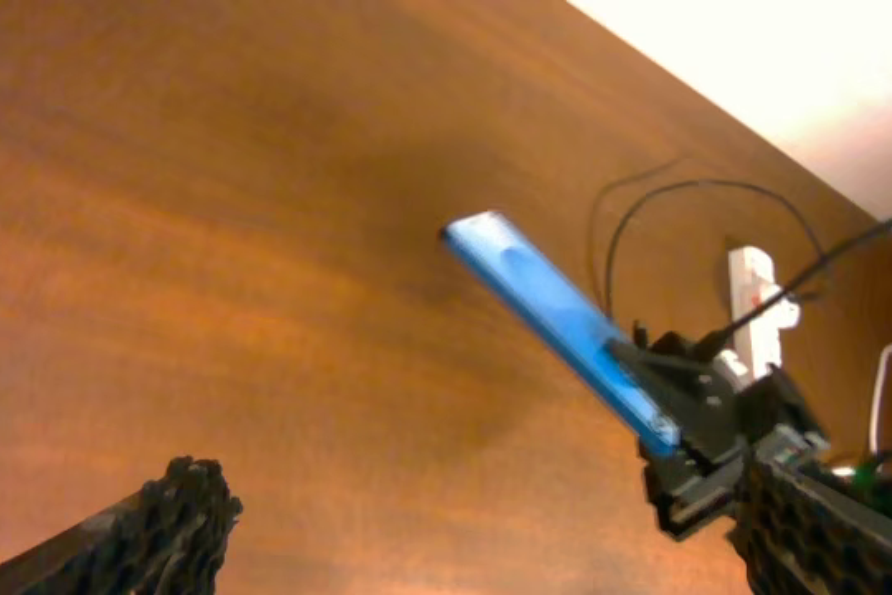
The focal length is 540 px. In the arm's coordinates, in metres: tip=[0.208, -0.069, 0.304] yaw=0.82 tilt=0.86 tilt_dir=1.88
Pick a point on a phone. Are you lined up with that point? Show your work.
Phone: at (507, 278)
Where the gripper would land, going straight down: (251, 453)
Gap right in the picture ≈ 0.096 m
Gap up in the picture ≈ 0.094 m
Picture right, in the arm's axes = (cos(yaw), sin(yaw)) = (cos(0.82), sin(0.82)) = (0.682, 0.731)
Picture up, in the arm's axes = (-sin(yaw), cos(yaw)) = (-0.731, 0.682)
Move = gap right × picture right + gap up × picture up = 0.096 × (0.682, 0.731) + 0.094 × (-0.731, 0.682) = (-0.003, 0.134) m
New position = tip + move = (0.208, -0.069) + (-0.003, 0.134) = (0.205, 0.065) m
Length of the move = √((-0.003)² + 0.134²) = 0.134 m
Lined up (within 0.02 m)? 0.134 ≥ 0.02, so no
